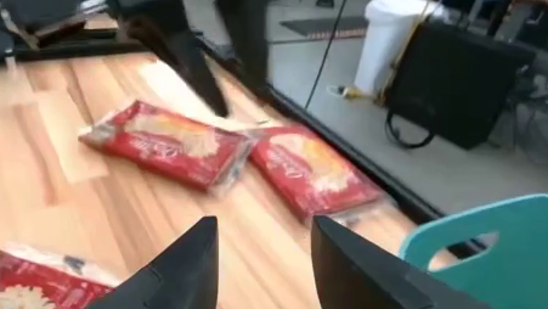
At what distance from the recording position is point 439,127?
2338mm

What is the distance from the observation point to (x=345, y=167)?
45.2 cm

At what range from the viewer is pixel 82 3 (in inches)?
6.76

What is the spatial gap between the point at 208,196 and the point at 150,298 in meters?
0.33

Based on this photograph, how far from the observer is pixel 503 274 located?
0.28 meters

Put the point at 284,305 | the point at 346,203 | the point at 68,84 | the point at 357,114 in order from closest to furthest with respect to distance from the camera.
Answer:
the point at 284,305
the point at 346,203
the point at 68,84
the point at 357,114

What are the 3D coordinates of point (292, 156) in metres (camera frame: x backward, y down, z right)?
(-0.456, 0.002, 0.019)

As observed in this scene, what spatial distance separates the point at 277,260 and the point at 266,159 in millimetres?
133

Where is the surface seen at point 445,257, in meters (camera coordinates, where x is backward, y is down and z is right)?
(-0.375, 0.094, 0.155)

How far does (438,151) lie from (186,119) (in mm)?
2059

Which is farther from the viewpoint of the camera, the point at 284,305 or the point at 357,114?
the point at 357,114

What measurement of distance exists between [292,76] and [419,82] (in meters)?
0.87

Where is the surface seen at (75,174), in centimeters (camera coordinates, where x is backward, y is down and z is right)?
(-37.1, 2.0, -19.7)

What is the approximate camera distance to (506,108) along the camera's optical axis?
99.68 inches

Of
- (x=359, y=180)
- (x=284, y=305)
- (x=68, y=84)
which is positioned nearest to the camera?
(x=284, y=305)

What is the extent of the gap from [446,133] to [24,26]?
2419 millimetres

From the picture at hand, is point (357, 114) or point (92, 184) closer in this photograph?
point (92, 184)

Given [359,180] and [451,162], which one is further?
[451,162]

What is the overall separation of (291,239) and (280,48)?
10.090 feet

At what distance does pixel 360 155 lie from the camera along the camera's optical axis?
1.564 ft

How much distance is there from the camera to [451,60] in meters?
2.19

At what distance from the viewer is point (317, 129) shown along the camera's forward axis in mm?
507

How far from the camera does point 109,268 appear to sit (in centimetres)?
29.1
